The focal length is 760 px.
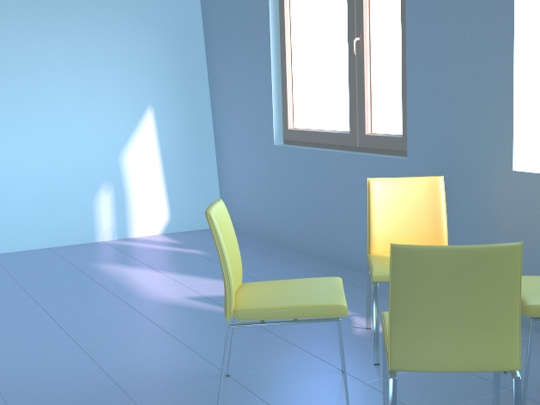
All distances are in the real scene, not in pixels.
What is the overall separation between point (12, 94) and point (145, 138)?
1.00 meters

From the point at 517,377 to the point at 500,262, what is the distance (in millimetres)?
344

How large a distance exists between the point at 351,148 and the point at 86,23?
238cm

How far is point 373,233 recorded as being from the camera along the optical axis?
3.35 metres

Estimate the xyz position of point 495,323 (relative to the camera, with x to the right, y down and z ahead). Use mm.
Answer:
(606, 324, 2013)

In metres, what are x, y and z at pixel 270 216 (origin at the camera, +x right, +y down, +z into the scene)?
(0.00, 0.10, 5.48)

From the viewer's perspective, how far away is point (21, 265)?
510cm

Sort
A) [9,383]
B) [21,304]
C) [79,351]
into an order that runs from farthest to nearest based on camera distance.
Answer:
[21,304] → [79,351] → [9,383]

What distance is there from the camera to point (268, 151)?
5.39 metres

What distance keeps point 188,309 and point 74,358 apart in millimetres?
770

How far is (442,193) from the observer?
3339 millimetres

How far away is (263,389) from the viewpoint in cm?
285

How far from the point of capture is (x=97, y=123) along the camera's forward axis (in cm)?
575

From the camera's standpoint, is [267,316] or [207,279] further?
[207,279]

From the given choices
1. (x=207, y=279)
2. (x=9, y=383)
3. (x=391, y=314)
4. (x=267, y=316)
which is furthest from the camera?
(x=207, y=279)

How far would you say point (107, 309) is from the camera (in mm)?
3998

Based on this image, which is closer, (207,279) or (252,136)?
(207,279)

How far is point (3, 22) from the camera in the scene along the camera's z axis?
17.9 feet

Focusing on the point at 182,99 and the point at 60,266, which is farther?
the point at 182,99

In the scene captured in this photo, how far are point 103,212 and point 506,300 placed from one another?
4.23m

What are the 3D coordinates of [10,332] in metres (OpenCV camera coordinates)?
(-1.22, 0.61, 3.69)

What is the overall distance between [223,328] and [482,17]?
188cm

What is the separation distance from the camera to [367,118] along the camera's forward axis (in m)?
4.41
